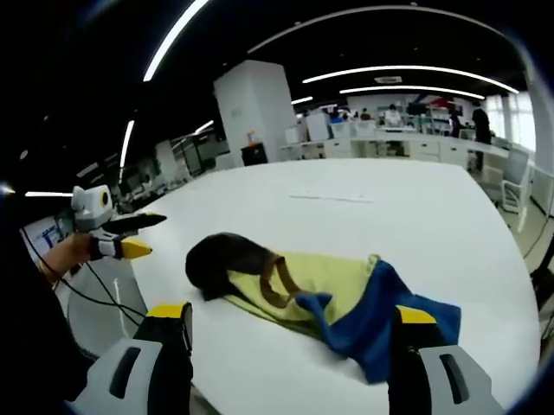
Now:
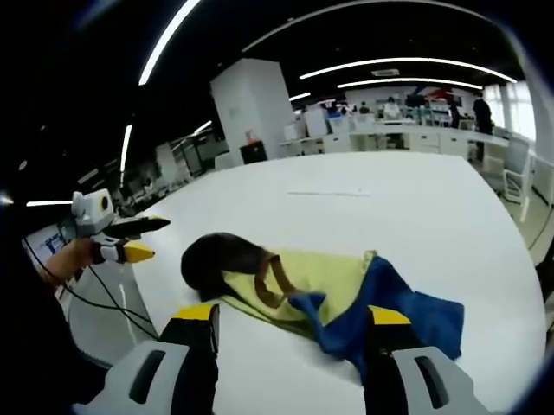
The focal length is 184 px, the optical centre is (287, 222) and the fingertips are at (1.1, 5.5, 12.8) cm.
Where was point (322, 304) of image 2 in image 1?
[328, 305]
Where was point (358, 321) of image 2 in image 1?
[363, 321]
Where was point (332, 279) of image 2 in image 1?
[337, 281]
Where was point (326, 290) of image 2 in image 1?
[332, 291]
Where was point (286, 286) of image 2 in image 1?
[291, 287]
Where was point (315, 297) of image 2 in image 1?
[322, 298]
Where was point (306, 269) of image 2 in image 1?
[311, 271]
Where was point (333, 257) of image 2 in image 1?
[337, 260]
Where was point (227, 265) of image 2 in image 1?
[232, 265]
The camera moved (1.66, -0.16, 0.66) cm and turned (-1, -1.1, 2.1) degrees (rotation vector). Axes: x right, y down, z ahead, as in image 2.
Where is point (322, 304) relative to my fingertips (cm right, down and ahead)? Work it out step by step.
Same point in image 1: (328, 305)
Lens distortion: too large to triangulate
Depth ≈ 22.5 cm
Right of the camera ≈ 4.7 cm
Down from the camera ≈ 11.0 cm
Offset = (right, down, depth) − fingertips = (4.7, 11.0, 22.5) − (1.1, 5.5, 12.8) = (3.6, 5.5, 9.7) cm
Between the fingers? no
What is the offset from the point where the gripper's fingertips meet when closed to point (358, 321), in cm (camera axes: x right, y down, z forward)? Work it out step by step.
Same point in image 1: (363, 321)
Lens distortion: too large to triangulate
Depth ≈ 16.9 cm
Right of the camera ≈ 7.8 cm
Down from the camera ≈ 10.8 cm
Offset = (right, down, depth) − fingertips = (7.8, 10.8, 16.9) − (1.1, 5.5, 12.8) = (6.7, 5.3, 4.1) cm
Between the fingers? no
